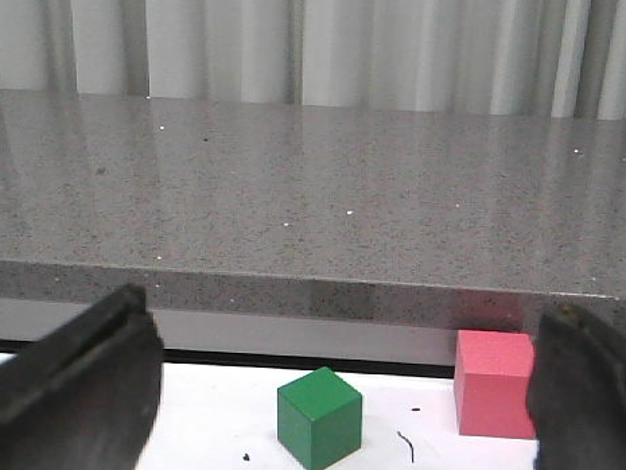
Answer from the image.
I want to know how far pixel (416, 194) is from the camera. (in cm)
76.8
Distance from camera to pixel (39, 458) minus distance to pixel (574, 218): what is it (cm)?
-62.4
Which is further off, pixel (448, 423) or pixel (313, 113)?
pixel (313, 113)
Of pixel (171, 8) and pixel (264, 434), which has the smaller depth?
pixel (264, 434)
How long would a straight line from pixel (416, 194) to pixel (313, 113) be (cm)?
40.2
